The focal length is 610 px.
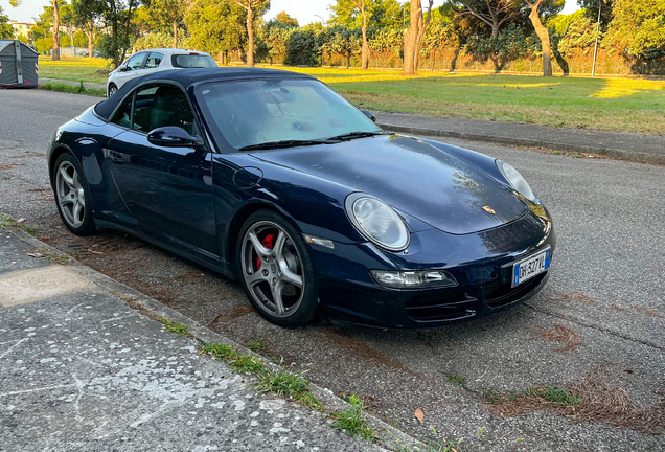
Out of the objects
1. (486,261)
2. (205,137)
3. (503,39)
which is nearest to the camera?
(486,261)

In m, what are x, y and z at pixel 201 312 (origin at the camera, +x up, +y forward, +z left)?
(-0.52, 3.66, 0.79)

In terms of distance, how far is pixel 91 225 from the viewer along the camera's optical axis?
193 inches

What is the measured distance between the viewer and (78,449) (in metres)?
2.19

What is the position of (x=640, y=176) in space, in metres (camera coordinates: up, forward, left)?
(0.66, 8.14, -4.11)

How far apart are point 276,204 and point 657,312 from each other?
2.33 metres

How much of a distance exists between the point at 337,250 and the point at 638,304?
6.58ft

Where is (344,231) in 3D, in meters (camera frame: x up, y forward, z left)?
(-0.03, 2.98, -0.06)

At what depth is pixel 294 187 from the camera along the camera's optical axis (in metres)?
3.21

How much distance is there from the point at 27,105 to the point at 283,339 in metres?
16.5

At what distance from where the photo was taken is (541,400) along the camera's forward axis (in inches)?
105

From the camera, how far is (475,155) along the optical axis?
14.1 feet

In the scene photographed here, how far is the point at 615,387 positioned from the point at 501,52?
2178 inches

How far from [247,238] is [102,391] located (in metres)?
1.18

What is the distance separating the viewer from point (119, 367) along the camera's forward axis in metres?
2.79

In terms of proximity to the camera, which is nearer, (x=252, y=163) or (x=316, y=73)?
(x=252, y=163)

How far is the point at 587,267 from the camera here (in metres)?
4.39

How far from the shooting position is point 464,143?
11.3m

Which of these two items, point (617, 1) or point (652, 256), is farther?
point (617, 1)

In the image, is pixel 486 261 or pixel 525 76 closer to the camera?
pixel 486 261

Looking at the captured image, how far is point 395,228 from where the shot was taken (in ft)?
9.93

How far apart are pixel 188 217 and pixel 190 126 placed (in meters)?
0.59

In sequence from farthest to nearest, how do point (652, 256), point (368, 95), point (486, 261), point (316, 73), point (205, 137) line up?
point (316, 73) > point (368, 95) > point (652, 256) > point (205, 137) > point (486, 261)
